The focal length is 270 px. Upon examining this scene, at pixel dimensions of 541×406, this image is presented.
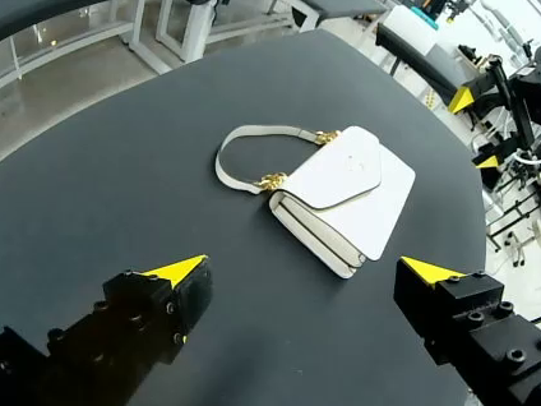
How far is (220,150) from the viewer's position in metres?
0.34

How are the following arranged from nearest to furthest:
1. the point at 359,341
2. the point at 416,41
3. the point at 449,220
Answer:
the point at 359,341 → the point at 449,220 → the point at 416,41

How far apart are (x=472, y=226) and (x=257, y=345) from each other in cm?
53.4

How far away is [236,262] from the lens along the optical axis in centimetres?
28.4

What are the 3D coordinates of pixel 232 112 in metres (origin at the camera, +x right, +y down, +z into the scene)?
(-0.059, -0.135, 0.392)

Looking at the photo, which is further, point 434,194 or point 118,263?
point 434,194

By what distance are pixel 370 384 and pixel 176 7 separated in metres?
2.72

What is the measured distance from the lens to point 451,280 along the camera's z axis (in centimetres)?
7.2

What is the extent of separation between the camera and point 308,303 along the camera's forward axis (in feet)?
0.94

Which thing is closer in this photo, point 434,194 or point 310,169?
point 310,169

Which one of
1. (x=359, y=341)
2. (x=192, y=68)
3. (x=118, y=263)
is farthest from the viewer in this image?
(x=192, y=68)

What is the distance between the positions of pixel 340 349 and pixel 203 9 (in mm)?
1301

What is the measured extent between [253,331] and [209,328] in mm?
43

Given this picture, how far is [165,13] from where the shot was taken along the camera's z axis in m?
1.46

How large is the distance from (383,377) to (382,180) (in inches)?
10.43

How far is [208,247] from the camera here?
281mm

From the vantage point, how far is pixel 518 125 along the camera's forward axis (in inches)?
9.51

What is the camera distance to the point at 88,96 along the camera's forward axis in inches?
47.05

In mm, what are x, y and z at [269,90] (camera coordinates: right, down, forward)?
(-4, -201, 455)

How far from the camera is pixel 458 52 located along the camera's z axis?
11.350 ft

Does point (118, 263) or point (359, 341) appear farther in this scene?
point (359, 341)

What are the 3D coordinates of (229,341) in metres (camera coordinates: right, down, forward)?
(-0.043, 0.136, 0.238)

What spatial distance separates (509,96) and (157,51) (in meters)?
1.98
